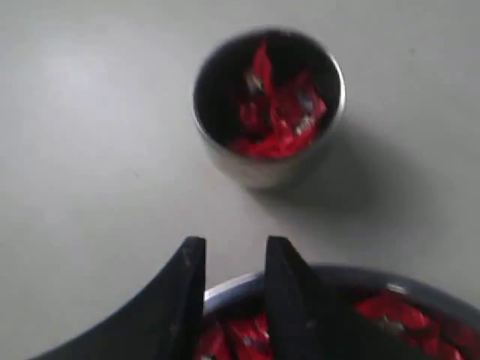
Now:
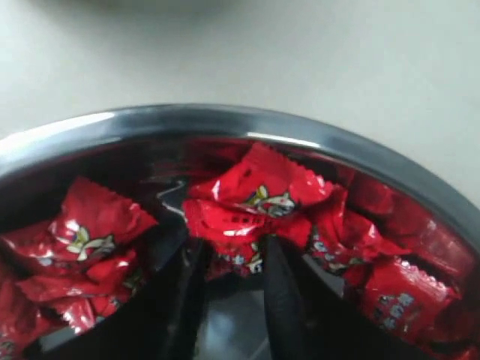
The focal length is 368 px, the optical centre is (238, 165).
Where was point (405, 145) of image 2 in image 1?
out of view
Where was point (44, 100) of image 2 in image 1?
[255, 249]
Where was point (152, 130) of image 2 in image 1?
[329, 280]
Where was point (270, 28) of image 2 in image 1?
[390, 219]
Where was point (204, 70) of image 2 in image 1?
[347, 240]
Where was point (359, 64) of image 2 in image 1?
[451, 246]
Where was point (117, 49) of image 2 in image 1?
[298, 224]
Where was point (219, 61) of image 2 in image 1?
[357, 236]
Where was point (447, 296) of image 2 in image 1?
out of view
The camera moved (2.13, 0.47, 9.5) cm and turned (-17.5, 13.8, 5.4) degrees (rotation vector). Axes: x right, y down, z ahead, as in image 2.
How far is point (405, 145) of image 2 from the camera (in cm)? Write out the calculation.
Match in image 1: out of view, so can't triangulate
Depth ~ 13.4 cm
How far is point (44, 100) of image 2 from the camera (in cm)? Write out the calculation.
Match in image 1: (255, 249)
Lens distortion: small
Without the rotation = (255, 249) rotated by (17.5, -13.8, -5.4) degrees = (168, 137)
Disparity in x = 168 - 44 = 124 px
Pixels from centre = 168 - 238 = -70 px
Depth = (focal length * move right - pixels from centre * move ahead) / disparity = (368 * 2.13 - (-70) * 9.5) / 124 = (783.84 - (-665)) / 124 = 1448.84 / 124 = 11.7 cm
